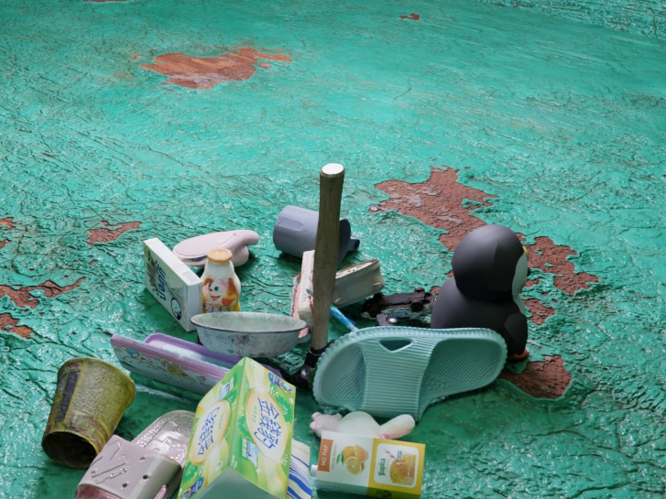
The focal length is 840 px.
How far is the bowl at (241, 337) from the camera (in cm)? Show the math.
Opposite edges: (190, 323), (306, 330)
Actual span ≈ 15.4 cm
Apparent span = sqrt((306 - 190)^2 + (330 - 323)^2) = 116 px
Distance from the camera = focal length * actual span / apparent span = 840 * 15.4 / 116 = 111.5 cm
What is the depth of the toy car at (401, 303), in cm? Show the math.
Opposite edges: (360, 310), (432, 302)
Actual span ≈ 10.8 cm
Apparent span = sqrt((432 - 360)^2 + (310 - 302)^2) = 72 px
Distance from the camera = focal length * actual span / apparent span = 840 * 10.8 / 72 = 126.0 cm
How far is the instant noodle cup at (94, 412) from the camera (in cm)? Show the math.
Opposite edges: (106, 362), (57, 462)
Actual span ≈ 13.4 cm
Apparent span = sqrt((106 - 57)^2 + (462 - 362)^2) = 111 px
Distance from the camera = focal length * actual span / apparent span = 840 * 13.4 / 111 = 101.4 cm
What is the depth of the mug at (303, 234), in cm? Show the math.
Opposite edges: (274, 225), (357, 248)
Actual span ≈ 14.4 cm
Apparent span = sqrt((357 - 274)^2 + (248 - 225)^2) = 86 px
Distance from the camera = focal length * actual span / apparent span = 840 * 14.4 / 86 = 140.7 cm
